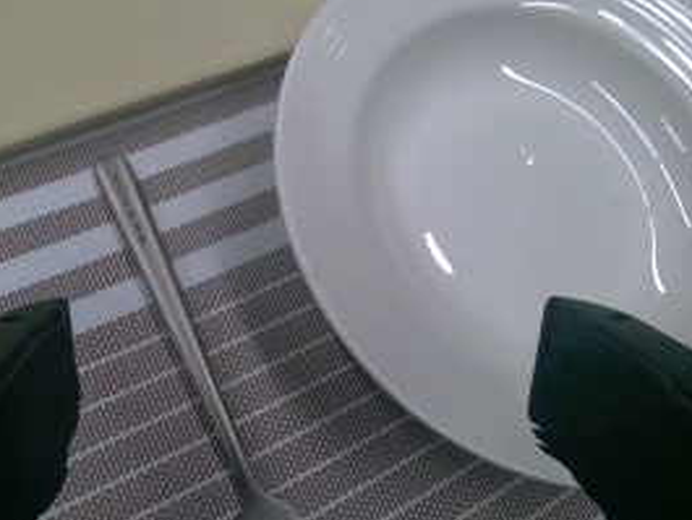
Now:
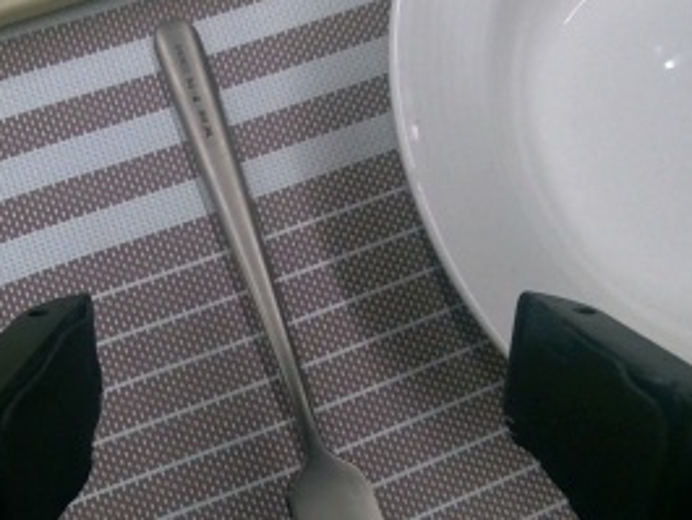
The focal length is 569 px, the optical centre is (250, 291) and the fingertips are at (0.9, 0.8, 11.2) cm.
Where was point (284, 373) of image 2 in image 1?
[220, 429]
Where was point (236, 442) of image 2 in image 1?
[184, 494]
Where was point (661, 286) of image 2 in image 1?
[513, 332]
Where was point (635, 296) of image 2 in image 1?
[493, 341]
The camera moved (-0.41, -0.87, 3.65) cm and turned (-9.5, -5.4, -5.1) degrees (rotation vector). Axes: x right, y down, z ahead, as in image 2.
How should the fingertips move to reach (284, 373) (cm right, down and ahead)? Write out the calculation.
Match in image 1: (220, 429)
Lens distortion: small
With the camera's turn undone = (220, 429) rotated by (9.5, 5.4, 5.1) degrees = (266, 331)
Parallax in y = 331 - 373 = -42 px
Pixels from centre = 331 - 291 = 40 px
Depth = (focal length * move down - pixels from centre * move ahead) / parallax = (569 * (-0.87) - 40 * 3.65) / (-42) = (-495.03 - 146) / (-42) = -641.03 / (-42) = 15.3 cm
Right of the camera = (x - centre x) * depth / focal length = (284 - 250) * 15.3 / 569 = 0.9 cm
Down from the camera = (y - centre y) * depth / focal length = (373 - 291) * 15.3 / 569 = 2.2 cm
Offset = (right, down, depth) - fingertips = (0.9, 2.2, 15.3) - (0.9, 0.8, 11.2) = (0.0, 1.4, 4.1) cm
Between the fingers? no
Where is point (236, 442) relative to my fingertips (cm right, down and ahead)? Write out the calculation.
Match in image 1: (184, 494)
Lens distortion: small
With the camera's turn undone = (184, 494) rotated by (9.5, 5.4, 5.1) degrees = (227, 388)
Parallax in y = 388 - 442 = -54 px
Pixels from centre = 388 - 291 = 97 px
Depth = (focal length * move down - pixels from centre * move ahead) / parallax = (569 * (-0.87) - 97 * 3.65) / (-54) = (-495.03 - 354.05) / (-54) = -849.08 / (-54) = 15.7 cm
Right of the camera = (x - centre x) * depth / focal length = (236 - 250) * 15.7 / 569 = -0.4 cm
Down from the camera = (y - centre y) * depth / focal length = (442 - 291) * 15.7 / 569 = 4.2 cm
Offset = (right, down, depth) - fingertips = (-0.4, 4.2, 15.7) - (0.9, 0.8, 11.2) = (-1.3, 3.4, 4.5) cm
Between the fingers? no
